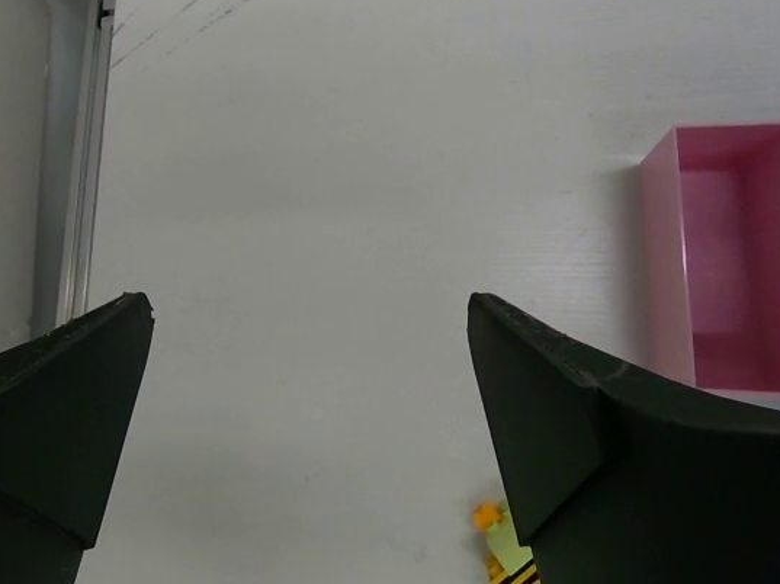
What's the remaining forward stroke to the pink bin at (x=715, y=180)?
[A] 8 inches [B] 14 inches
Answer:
[A] 8 inches
